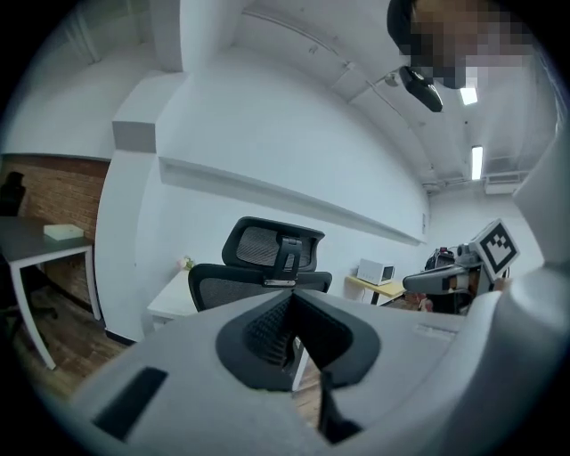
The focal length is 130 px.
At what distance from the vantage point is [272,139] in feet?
3.16

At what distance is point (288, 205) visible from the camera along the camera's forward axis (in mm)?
1149

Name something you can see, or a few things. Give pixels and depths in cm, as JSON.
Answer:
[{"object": "chair", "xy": [267, 267], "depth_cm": 36.5}]

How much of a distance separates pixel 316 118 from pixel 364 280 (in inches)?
73.66

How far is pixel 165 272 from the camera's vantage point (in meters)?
0.75

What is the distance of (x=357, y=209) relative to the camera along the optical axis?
142.2 centimetres

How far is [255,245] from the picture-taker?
1.198ft

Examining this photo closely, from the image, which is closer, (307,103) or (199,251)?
(199,251)

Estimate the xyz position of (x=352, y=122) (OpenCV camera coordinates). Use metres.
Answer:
(0.851, -1.367, 1.396)

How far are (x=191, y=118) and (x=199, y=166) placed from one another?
15.37 inches

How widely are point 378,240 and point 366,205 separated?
0.62m

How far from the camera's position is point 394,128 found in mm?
1546

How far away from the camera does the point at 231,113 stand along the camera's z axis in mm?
805

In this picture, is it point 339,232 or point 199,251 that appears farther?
point 339,232

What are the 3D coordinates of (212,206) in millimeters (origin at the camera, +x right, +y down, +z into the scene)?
(-547, -151, 906)

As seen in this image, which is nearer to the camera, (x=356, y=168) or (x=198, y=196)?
(x=198, y=196)

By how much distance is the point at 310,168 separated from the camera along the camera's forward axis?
1.13 meters

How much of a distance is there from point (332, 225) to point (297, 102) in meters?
1.31
